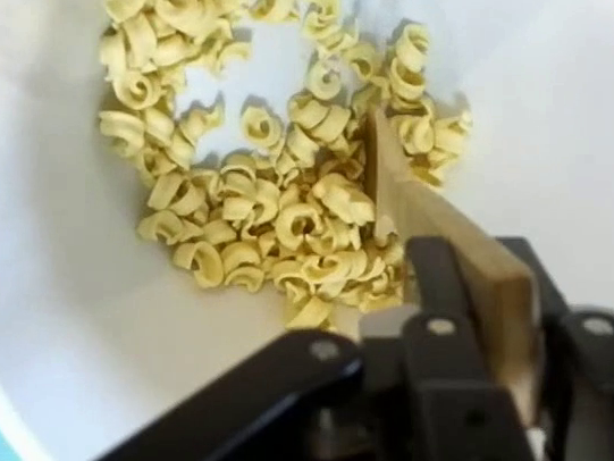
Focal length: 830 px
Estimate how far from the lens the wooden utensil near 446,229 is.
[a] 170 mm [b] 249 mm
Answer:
[a]
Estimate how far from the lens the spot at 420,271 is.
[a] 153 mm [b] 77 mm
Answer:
[a]
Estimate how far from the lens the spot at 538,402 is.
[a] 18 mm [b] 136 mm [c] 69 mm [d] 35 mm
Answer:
[b]
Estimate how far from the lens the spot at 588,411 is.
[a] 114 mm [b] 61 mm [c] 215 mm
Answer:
[a]
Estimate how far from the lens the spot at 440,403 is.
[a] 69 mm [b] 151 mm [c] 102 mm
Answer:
[c]
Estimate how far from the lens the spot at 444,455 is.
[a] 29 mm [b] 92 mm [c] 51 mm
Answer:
[b]
